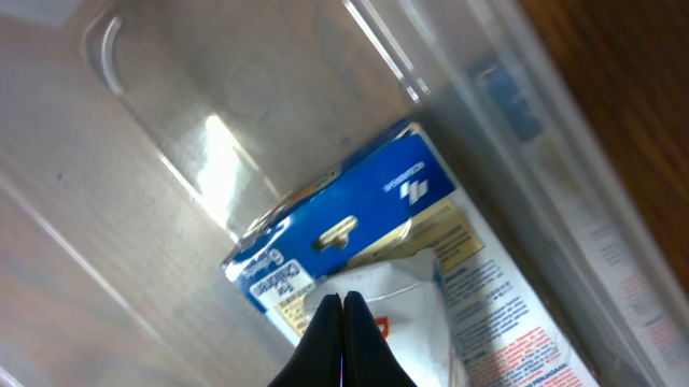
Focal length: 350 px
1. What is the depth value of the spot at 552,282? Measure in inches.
6.9in
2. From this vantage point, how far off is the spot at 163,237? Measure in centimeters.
18.2cm
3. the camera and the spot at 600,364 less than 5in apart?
nope
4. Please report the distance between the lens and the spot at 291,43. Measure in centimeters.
15.1cm
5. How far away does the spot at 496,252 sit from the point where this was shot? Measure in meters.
0.139m
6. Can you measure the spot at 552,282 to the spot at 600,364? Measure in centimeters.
6.0cm
